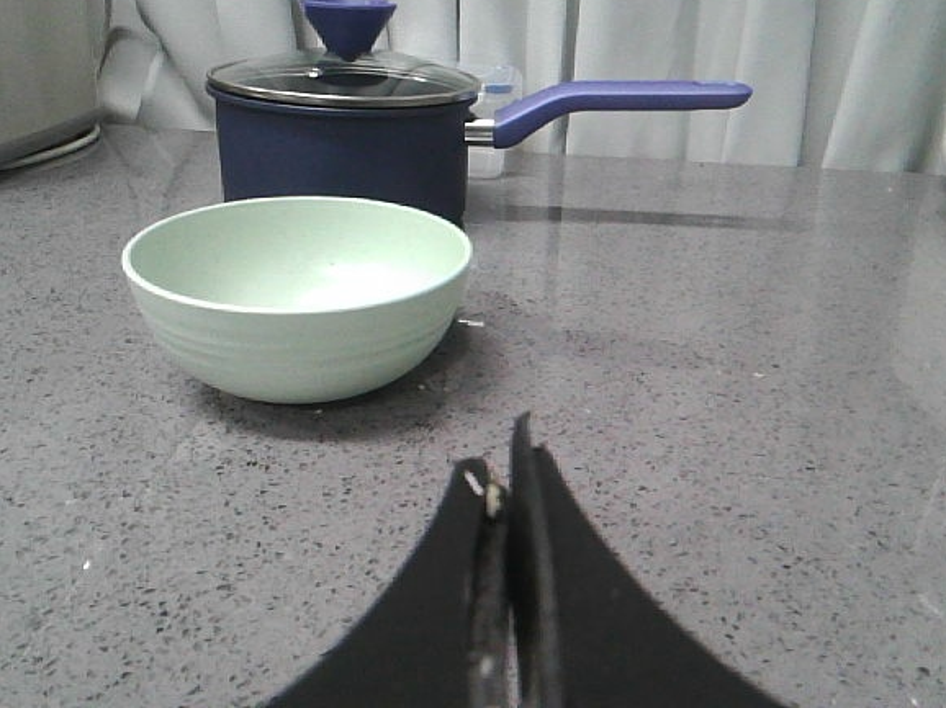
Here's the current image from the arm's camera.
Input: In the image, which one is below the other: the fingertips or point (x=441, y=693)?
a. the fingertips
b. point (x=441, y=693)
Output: b
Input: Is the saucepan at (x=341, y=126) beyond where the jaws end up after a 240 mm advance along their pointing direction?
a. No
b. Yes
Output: b
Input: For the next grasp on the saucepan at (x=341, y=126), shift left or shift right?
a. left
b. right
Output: a
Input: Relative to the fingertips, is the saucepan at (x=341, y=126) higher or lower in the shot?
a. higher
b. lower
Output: a
